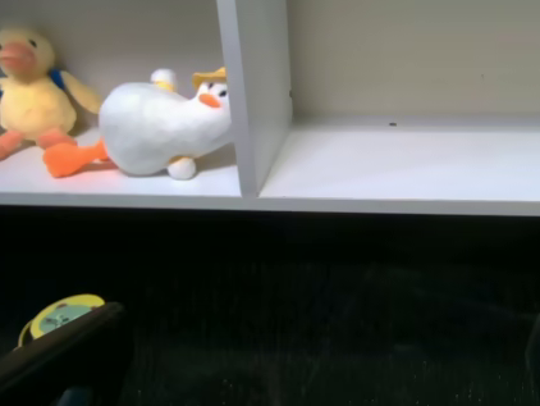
Query: What lateral offset do the fingertips have to make up to be aligned with the yellow duck near (x=15, y=80)?
1. 31.0 cm to the left
2. 31.0 cm to the right
Result: 1
Query: how far ahead of the gripper tips is the white goose near (x=160, y=124) along its axis
1. 13.7 cm
2. 24.1 cm
3. 74.2 cm
4. 42.3 cm
Result: 2
Query: What forward distance along the gripper's axis separates the fingertips from the yellow duck near (x=15, y=80)?
1. 21.4 cm
2. 32.2 cm
Result: 2
Query: For the white goose near (x=160, y=124), what's the left/right correction for the gripper?
1. 14.0 cm to the left
2. 14.0 cm to the right
Result: 1
